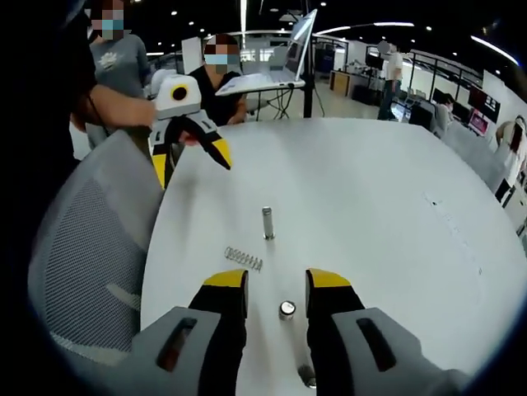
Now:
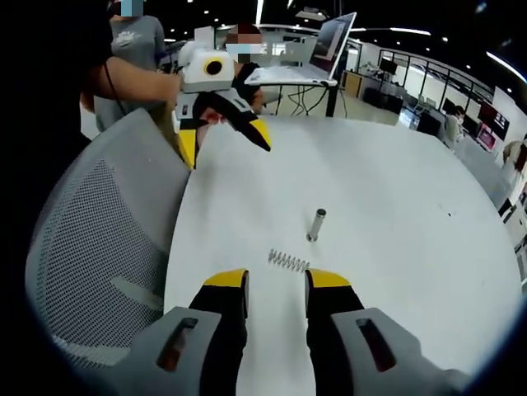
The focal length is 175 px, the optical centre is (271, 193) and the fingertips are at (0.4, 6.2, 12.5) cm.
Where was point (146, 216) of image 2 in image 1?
[130, 228]
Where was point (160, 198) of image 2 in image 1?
[142, 212]
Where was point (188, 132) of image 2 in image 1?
[159, 157]
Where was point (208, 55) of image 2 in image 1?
[174, 82]
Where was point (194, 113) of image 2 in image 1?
[166, 138]
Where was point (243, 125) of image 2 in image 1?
[208, 146]
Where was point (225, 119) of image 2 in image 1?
[196, 140]
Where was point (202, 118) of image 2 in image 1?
[180, 140]
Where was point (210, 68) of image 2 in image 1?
[176, 95]
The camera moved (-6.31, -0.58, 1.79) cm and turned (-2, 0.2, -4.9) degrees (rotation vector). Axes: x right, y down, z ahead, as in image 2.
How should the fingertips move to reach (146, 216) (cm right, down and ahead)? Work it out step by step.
In image 1: (130, 228)
Lens distortion: too large to triangulate
Estimated depth ≈ 21.1 cm
Right of the camera ≈ -18.8 cm
Down from the camera ≈ 3.5 cm
Offset = (right, down, depth) − fingertips = (-18.8, 3.5, 21.1) − (0.4, 6.2, 12.5) = (-19.2, -2.7, 8.6) cm
Between the fingers? no
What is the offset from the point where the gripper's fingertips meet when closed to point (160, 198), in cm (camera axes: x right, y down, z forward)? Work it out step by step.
In image 1: (142, 212)
Lens distortion: too large to triangulate
Estimated depth ≈ 24.7 cm
Right of the camera ≈ -18.5 cm
Down from the camera ≈ 0.8 cm
Offset = (right, down, depth) − fingertips = (-18.5, 0.8, 24.7) − (0.4, 6.2, 12.5) = (-18.9, -5.4, 12.2) cm
Between the fingers? no
